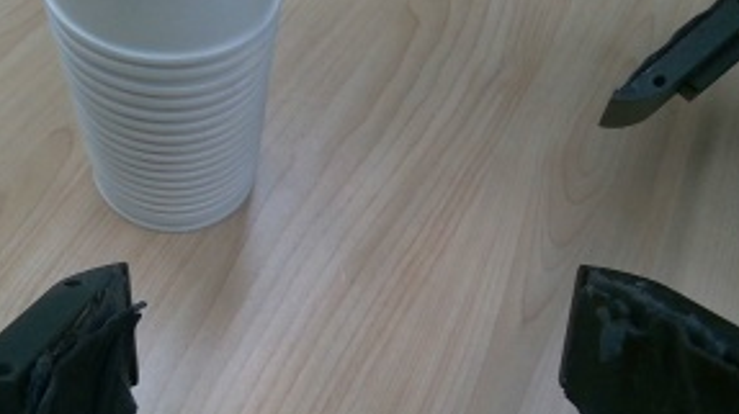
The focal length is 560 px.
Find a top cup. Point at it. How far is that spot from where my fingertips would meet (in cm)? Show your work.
Where the fingertips would meet: at (343, 298), depth ≈ 11.2 cm
Top cup: at (158, 24), depth ≈ 14.9 cm
Forward = object depth − fingertip depth = 14.9 − 11.2 = 3.7 cm
Right of the fingertips ≈ -4.6 cm
Down from the fingertips ≈ -7.3 cm
Distance = √(forward² + right² + down²) = √(3.7² + (-4.6)² + (-7.3)²) = 9.4 cm
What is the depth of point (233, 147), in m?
0.208
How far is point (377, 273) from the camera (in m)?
0.245
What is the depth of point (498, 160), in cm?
28.3
